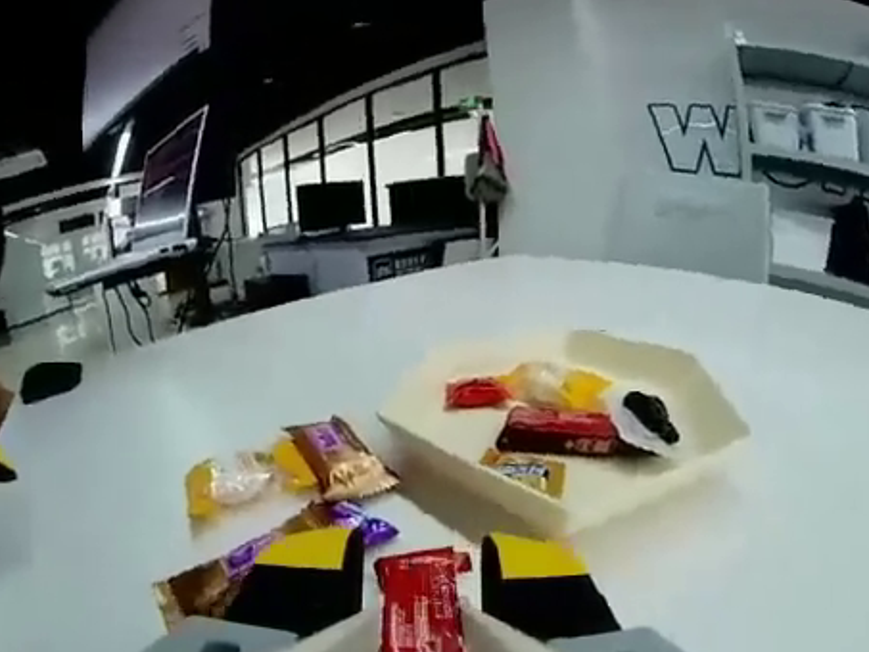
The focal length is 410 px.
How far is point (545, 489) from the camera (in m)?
0.169
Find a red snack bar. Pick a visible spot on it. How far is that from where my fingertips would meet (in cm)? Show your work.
Where the fingertips would meet: at (447, 512), depth ≈ 12.8 cm
Red snack bar: at (472, 392), depth ≈ 25.9 cm
Forward = object depth − fingertip depth = 25.9 − 12.8 = 13.1 cm
Right of the fingertips ≈ 2.6 cm
Down from the fingertips ≈ -2.7 cm
Distance = √(forward² + right² + down²) = √(13.1² + 2.6² + (-2.7)²) = 13.6 cm
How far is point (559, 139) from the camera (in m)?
2.143
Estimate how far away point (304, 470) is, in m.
0.203
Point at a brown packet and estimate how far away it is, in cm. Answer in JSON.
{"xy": [348, 472], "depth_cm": 19.4}
